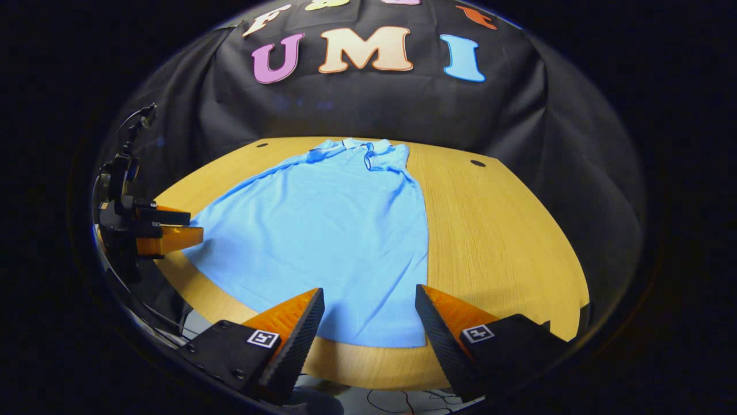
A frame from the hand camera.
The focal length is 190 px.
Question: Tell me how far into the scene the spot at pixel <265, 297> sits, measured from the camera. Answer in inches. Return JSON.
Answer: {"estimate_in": 6.3}

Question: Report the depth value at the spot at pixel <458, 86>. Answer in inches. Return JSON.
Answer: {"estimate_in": 18.6}

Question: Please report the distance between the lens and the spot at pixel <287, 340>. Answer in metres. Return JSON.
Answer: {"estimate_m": 0.065}

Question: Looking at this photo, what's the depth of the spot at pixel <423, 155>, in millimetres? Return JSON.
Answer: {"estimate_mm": 539}

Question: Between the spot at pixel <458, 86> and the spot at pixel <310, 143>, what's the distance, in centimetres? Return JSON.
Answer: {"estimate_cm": 63.1}

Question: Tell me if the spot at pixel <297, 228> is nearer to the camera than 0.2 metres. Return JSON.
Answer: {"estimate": false}

